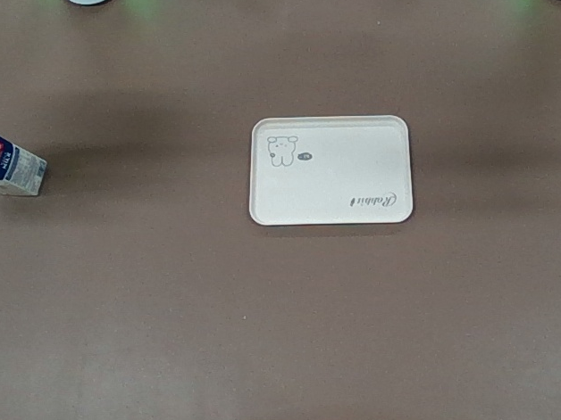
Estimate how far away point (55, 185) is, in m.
1.146
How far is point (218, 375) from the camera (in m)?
1.012
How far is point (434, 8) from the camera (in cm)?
126.6
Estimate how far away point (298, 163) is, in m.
1.142
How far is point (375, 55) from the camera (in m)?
1.227
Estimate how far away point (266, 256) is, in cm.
108.3
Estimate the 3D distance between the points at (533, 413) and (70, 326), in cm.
81.3
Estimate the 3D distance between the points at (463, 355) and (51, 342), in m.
0.721
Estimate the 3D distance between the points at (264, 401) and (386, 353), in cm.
22.1
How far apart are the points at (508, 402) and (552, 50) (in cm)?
70.5
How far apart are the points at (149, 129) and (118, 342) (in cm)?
41.5
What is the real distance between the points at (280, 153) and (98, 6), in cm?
53.8
